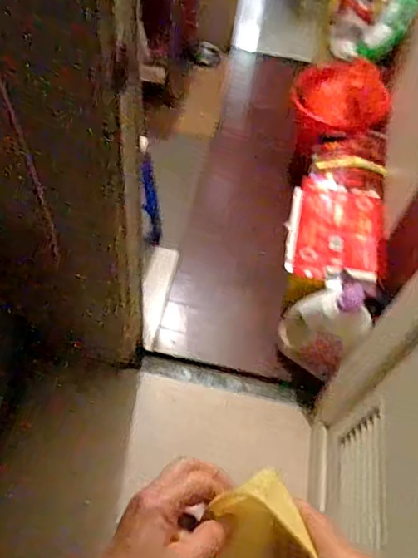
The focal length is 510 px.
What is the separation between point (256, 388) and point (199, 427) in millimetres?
211

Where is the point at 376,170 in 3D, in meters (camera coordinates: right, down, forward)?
(0.541, -0.351, 1.677)

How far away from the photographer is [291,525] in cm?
33.8

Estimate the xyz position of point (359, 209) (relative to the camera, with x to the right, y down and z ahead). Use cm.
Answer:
(44.1, -20.5, 152.4)

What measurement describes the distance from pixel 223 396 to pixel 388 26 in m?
1.474

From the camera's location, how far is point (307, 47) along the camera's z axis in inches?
104.45

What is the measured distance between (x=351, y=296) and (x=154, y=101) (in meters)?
1.144

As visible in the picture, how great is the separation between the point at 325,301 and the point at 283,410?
37.2 centimetres

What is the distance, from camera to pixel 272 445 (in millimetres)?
1496

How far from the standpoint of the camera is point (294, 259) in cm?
143.0

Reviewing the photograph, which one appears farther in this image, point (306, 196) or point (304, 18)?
point (304, 18)

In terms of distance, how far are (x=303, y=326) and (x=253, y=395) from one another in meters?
0.276

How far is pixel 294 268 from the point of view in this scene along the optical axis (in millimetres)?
1432

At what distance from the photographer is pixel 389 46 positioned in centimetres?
195.0

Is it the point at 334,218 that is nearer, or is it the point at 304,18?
the point at 334,218

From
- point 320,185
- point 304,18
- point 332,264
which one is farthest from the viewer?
point 304,18

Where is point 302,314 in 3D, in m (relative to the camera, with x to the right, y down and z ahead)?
(0.258, 0.100, 1.434)

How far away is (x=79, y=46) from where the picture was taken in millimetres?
610

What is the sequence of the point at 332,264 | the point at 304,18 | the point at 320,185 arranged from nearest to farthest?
the point at 332,264 → the point at 320,185 → the point at 304,18

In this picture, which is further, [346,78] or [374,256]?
[346,78]

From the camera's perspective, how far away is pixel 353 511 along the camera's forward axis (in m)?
1.073

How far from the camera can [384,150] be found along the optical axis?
1.670 m

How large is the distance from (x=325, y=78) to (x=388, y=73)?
414mm
